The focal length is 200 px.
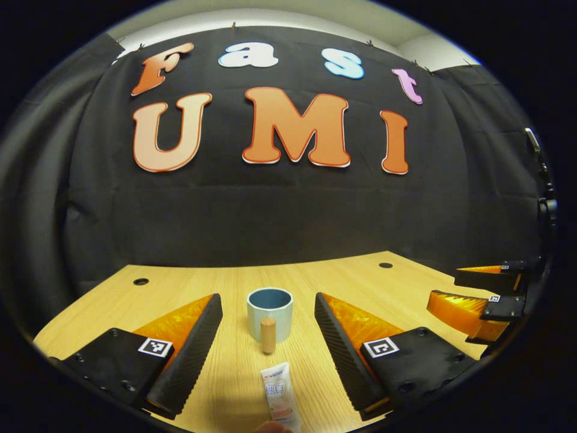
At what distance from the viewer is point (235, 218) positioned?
0.644m

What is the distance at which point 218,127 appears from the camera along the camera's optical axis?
570 mm

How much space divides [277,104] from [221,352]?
2.696ft

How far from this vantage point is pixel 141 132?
0.506 metres

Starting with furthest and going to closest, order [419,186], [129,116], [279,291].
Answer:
[419,186]
[129,116]
[279,291]

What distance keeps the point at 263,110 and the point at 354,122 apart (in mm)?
361

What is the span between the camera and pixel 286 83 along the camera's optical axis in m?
0.581

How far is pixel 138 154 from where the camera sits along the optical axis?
0.521 m

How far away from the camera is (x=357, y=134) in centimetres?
67.2

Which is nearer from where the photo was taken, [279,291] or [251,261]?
[279,291]

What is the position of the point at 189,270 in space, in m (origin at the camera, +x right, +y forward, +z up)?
(-0.357, 0.610, -0.226)

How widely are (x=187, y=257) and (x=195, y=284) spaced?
161mm

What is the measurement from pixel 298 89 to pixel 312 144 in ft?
0.890

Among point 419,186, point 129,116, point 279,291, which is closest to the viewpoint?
point 279,291

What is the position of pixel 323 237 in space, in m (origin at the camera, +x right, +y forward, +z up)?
(0.133, 0.724, -0.092)

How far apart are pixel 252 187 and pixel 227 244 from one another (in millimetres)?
244

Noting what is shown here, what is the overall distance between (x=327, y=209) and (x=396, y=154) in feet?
1.405

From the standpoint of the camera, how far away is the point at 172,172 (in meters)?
0.567

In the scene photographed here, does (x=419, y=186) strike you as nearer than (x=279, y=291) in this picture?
No

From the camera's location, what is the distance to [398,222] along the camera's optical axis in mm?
782

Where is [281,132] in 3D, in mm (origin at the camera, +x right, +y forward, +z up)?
(-17, 613, 334)

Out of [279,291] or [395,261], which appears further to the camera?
[395,261]

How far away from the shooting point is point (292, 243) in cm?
70.5
